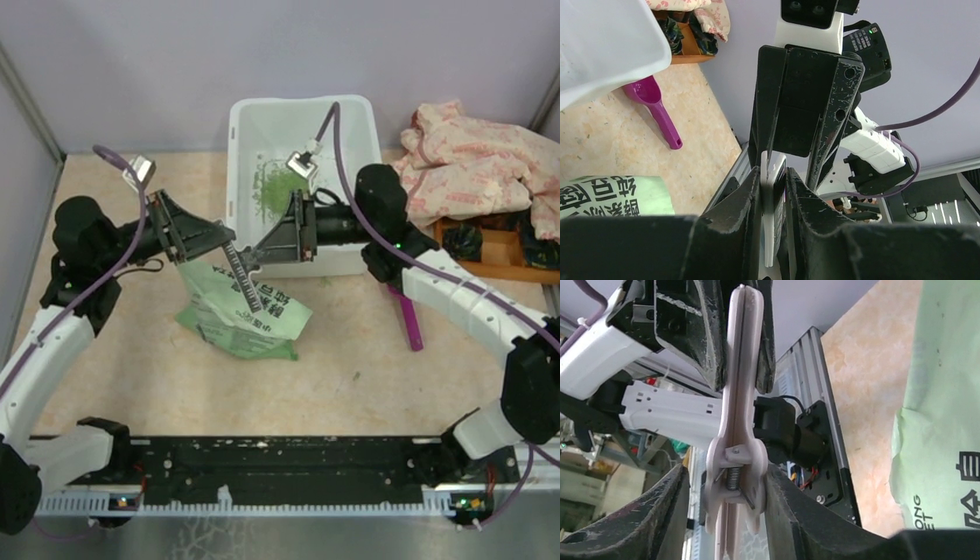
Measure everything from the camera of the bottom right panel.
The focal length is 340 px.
(1) Are the gripper fingertips closer than 0.07m to the clip at (738, 389)?
Solution: Yes.
